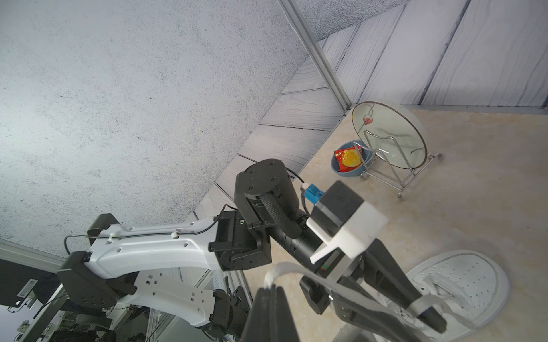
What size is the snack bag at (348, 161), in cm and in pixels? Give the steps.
Real span ≈ 6.6 cm
Edge pixels: (345, 148), (351, 170)
Apparent span = √((351 − 345)² + (170 − 148)²) = 23 px
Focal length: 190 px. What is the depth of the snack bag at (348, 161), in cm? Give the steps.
Distance from the camera = focal length × real span ÷ apparent span = 190 × 6.6 ÷ 23 = 54.5 cm
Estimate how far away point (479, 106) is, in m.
0.433
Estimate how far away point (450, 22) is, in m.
0.371
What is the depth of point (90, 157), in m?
0.534
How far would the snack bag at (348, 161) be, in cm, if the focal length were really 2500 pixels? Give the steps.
Distance from the camera = focal length × real span ÷ apparent span = 2500 × 6.6 ÷ 23 = 717.4 cm
